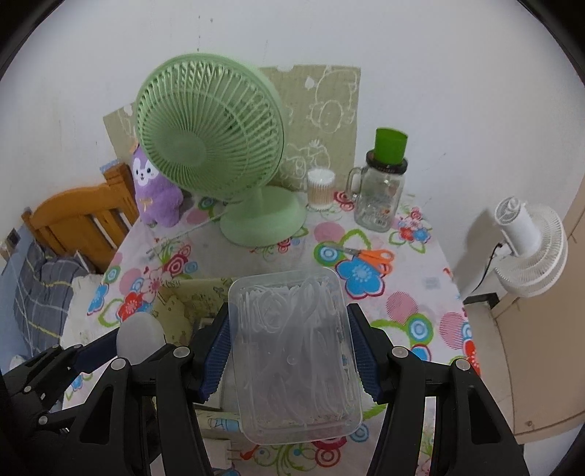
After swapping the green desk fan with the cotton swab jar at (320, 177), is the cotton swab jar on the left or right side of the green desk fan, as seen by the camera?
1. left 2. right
1.
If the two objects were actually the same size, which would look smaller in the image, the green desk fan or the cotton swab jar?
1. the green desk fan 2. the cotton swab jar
2.
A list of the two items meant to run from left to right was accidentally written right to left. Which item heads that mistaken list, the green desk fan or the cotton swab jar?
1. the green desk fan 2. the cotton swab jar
2.
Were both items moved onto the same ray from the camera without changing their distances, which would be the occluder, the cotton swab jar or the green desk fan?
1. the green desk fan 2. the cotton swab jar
1.
